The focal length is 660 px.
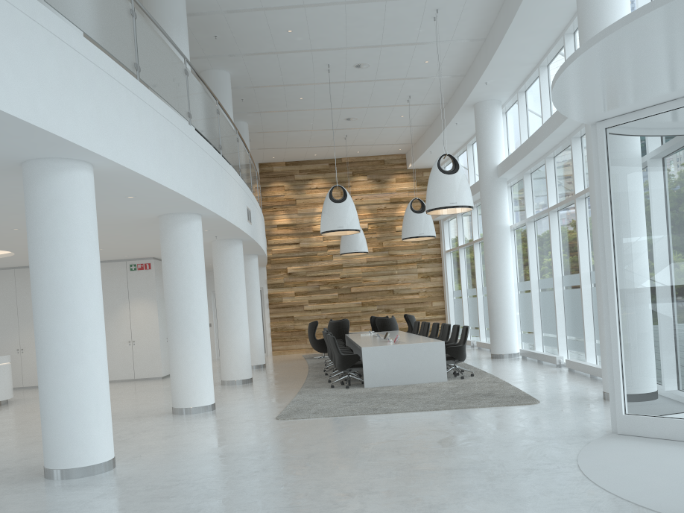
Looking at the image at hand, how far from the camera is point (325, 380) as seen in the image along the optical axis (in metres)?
13.3

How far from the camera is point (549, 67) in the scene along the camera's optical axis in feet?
44.5

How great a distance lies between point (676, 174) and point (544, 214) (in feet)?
25.9

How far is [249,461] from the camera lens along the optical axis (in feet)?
21.2

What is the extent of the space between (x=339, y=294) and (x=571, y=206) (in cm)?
1158

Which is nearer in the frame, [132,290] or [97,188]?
[97,188]

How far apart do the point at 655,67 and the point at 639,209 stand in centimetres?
160

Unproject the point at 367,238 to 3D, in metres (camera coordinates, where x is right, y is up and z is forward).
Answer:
(0.90, 0.60, 23.22)

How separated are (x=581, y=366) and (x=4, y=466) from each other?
29.1 feet

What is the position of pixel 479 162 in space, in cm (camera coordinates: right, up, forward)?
(332, 224, 1610)

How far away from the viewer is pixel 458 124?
1802cm

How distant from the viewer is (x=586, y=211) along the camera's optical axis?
11850mm

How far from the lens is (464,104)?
16.2 m

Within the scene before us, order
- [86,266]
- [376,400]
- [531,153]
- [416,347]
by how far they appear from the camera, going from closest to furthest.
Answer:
[86,266]
[376,400]
[416,347]
[531,153]

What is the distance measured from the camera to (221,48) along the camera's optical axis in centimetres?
1340

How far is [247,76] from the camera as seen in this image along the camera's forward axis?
1498 centimetres

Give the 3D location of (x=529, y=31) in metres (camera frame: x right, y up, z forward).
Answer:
(3.35, 4.00, 12.12)

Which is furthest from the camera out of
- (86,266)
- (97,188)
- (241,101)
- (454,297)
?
(454,297)

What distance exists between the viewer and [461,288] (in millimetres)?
21252

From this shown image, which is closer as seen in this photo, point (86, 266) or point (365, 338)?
point (86, 266)

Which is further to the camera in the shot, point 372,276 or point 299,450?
point 372,276

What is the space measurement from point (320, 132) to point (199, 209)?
34.1 feet

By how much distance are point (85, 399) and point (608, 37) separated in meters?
5.47
